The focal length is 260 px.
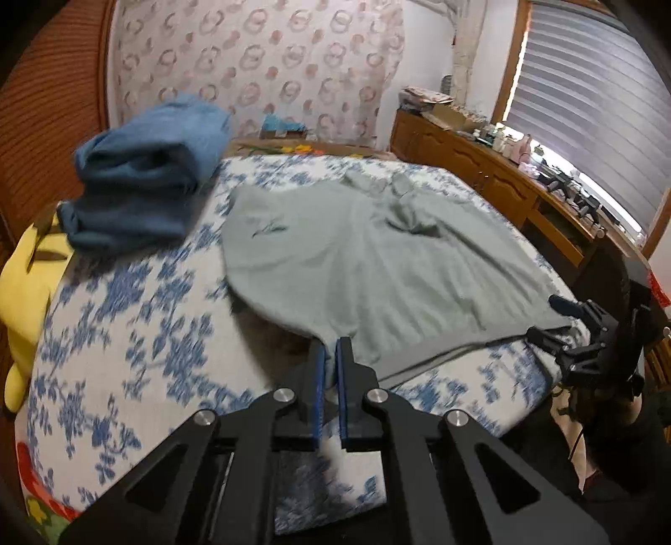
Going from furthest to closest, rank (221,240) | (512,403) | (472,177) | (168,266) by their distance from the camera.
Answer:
(472,177)
(221,240)
(168,266)
(512,403)

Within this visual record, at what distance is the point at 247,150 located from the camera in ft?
3.731

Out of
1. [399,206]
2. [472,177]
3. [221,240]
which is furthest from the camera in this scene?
[472,177]

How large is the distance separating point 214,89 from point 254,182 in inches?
71.32

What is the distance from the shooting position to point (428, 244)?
278 millimetres

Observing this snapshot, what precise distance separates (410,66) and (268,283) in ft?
8.040

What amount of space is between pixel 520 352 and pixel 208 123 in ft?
1.436

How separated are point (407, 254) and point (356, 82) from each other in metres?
2.076

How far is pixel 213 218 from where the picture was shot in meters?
0.255

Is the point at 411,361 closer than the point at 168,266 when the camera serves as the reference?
Yes

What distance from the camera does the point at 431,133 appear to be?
163.4cm

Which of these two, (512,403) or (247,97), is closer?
(512,403)

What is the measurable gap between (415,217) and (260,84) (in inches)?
76.12

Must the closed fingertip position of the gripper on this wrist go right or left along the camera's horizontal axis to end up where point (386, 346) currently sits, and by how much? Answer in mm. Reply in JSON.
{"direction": "right", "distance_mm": 39}

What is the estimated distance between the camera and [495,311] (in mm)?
223

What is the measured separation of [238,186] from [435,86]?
252.0cm

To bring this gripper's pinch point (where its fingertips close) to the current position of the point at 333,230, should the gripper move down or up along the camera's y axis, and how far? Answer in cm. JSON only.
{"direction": "up", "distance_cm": 8.4}

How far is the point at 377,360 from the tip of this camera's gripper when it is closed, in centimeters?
5.7

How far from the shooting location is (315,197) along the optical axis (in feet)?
1.020

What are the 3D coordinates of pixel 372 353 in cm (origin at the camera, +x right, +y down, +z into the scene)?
(2.8, 5.3, 17.5)

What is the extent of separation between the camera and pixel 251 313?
0.182 meters

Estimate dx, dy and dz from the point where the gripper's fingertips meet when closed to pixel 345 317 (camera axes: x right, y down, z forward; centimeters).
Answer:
(0.9, -0.6, 6.1)

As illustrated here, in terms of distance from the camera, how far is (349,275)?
221mm

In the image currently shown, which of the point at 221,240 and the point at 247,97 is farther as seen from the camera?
the point at 247,97

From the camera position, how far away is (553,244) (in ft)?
3.124

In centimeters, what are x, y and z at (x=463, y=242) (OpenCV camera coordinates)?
(16.8, -4.6, 30.3)

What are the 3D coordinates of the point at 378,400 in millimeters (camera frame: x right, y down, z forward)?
(14, 40, 76)
